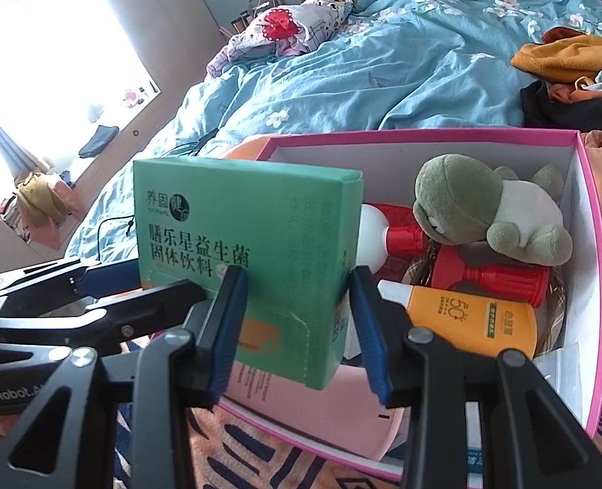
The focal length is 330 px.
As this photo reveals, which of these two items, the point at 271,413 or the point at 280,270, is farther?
the point at 271,413

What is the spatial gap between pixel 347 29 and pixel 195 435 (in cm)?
123.6

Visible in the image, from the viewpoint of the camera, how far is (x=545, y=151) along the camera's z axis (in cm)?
18.9

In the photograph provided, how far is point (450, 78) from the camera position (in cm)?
54.1

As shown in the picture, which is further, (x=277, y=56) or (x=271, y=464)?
(x=277, y=56)

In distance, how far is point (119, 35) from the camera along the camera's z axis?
1675 mm

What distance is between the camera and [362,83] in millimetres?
629

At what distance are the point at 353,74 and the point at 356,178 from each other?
0.649 metres

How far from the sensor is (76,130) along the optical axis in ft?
6.140

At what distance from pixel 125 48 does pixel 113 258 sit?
1968 mm

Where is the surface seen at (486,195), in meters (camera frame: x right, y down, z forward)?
(0.122, -0.028, 0.187)

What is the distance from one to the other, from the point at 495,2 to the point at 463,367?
4.254 ft

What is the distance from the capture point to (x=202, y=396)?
7.0cm

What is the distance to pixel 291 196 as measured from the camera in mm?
109

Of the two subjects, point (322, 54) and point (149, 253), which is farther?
point (322, 54)

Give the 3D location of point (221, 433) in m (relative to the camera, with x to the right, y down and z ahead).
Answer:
(-0.071, 0.179, 0.259)

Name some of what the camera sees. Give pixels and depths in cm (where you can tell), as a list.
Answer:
- orange bottle [473, 322]: 19.5 cm
- green plush frog [483, 206]: 18.8 cm
- storage box [594, 232]

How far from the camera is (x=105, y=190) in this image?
95.9cm
